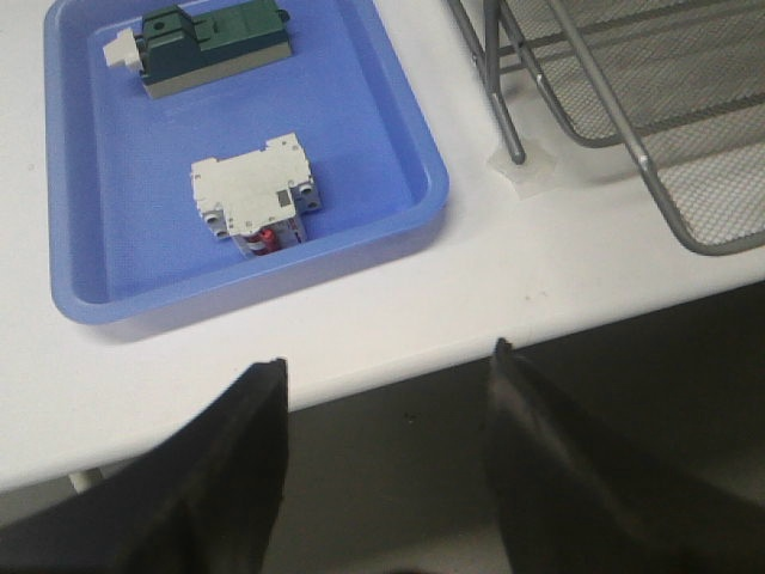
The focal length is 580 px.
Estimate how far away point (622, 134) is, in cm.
26.0
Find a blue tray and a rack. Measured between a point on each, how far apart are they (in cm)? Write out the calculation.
Blue tray: at (134, 250), depth ≈ 40.7 cm
Rack: at (658, 77), depth ≈ 41.7 cm
Gap across the image ≈ 38.5 cm
Depth gap = 41.7 − 40.7 = 1.0 cm
Total distance = √(gap across the image² + depth gap²) = √(38.5² + 1.0²) = 38.5 cm
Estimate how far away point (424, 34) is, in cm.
47.7
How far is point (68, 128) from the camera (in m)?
0.437
